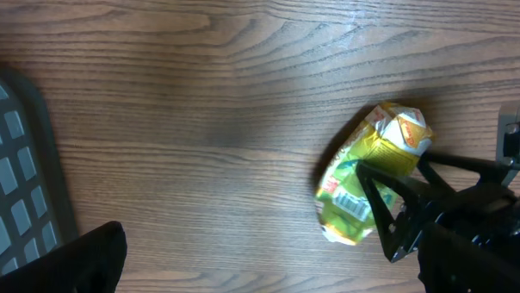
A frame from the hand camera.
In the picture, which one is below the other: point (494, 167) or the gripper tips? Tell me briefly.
In the picture, the gripper tips are below point (494, 167).
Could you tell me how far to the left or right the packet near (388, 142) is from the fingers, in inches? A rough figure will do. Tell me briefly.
Roughly 4 in right.
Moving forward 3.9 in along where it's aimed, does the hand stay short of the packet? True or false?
True.
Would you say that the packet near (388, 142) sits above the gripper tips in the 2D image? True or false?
True.
